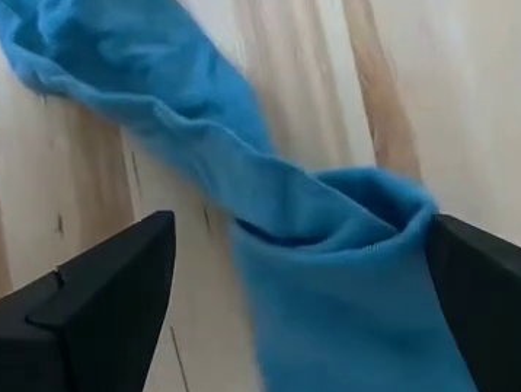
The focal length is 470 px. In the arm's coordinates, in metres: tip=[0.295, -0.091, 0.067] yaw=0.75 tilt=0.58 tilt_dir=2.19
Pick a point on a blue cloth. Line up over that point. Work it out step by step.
Blue cloth: pixel (106, 47)
Where the gripper would land: (291, 248)
Gap right in the picture ≈ -0.058 m
Gap up in the picture ≈ 0.067 m
Picture right, in the arm's axes = (cos(yaw), sin(yaw)) = (cos(0.75), sin(0.75)) = (0.732, 0.682)
Picture up, in the arm's axes = (-sin(yaw), cos(yaw)) = (-0.682, 0.732)
Move = gap right × picture right + gap up × picture up = -0.058 × (0.732, 0.682) + 0.067 × (-0.682, 0.732) = (-0.088, 0.009) m
New position = tip + move = (0.295, -0.091) + (-0.088, 0.009) = (0.207, -0.082) m
Distance to move = √((-0.088)² + 0.009²) = 0.088 m
Lined up already (within 0.02 m)? 0.088 ≥ 0.02, so no
